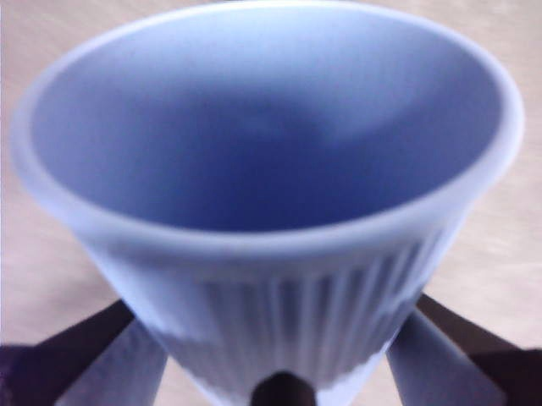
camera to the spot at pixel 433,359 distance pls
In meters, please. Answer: Roughly 0.100 m.
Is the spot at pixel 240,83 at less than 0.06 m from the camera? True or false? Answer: False.
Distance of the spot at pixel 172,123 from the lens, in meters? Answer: Somewhere near 0.105 m.
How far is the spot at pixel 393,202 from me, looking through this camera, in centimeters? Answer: I'd say 10.2 cm.
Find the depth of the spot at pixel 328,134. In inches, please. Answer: That's 4.5 in.
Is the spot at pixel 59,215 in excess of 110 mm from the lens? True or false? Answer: False.
